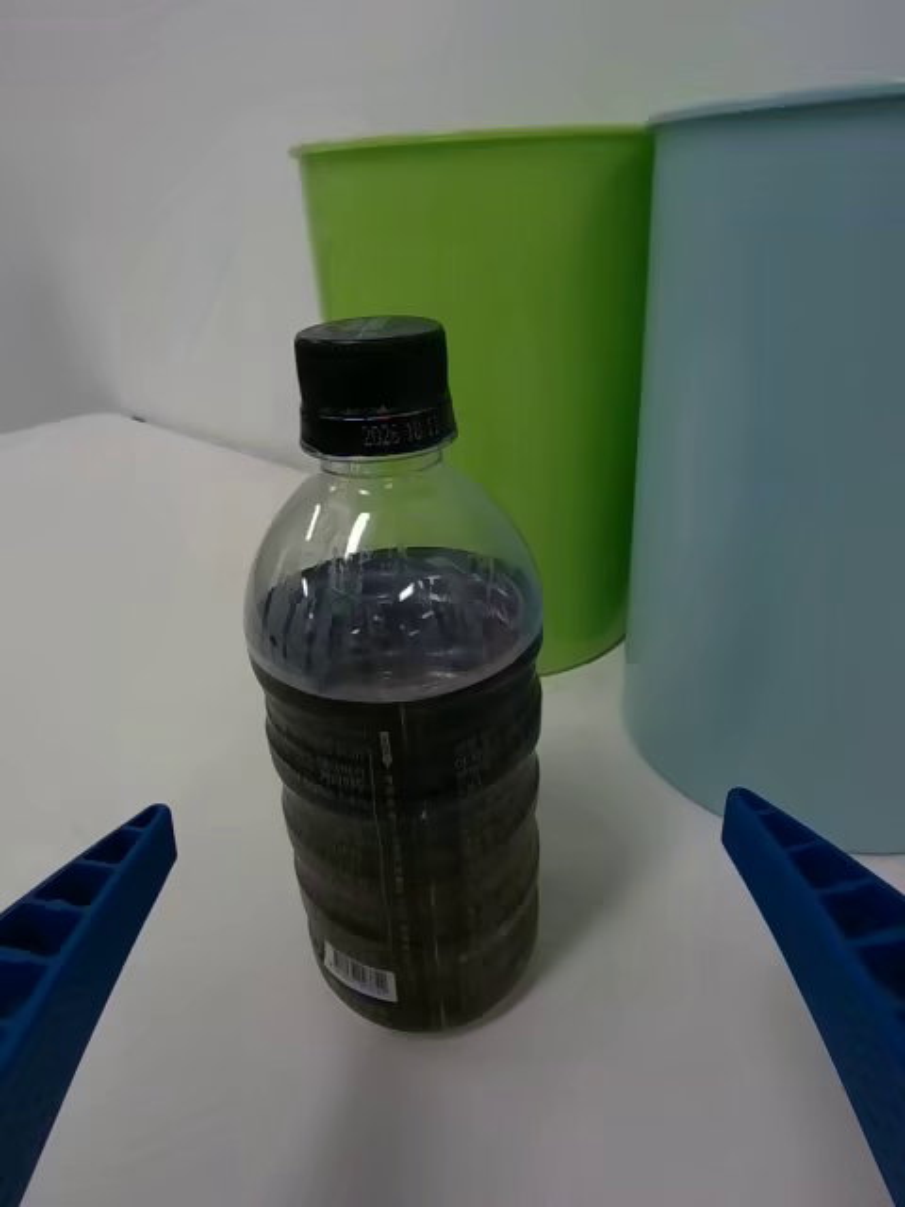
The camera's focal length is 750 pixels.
Along the camera's viewing axis, the bottle is 6 in out.
